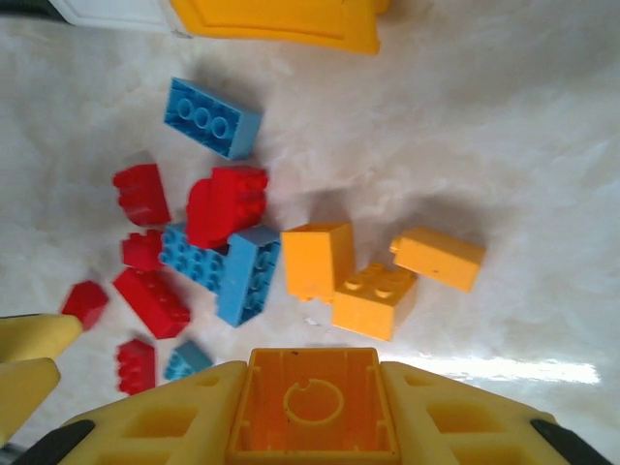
farther from camera: the surface at (165, 256) than the surface at (531, 257)? Reply YES or NO. -> YES
How far does the surface at (215, 87) lie from the point of view of this shot? -> 10.4 in
Under 10 in from the camera, the surface at (94, 257)? Reply YES or NO. -> NO
The surface at (27, 117) from the surface at (411, 277), distance? -> 16.2 in
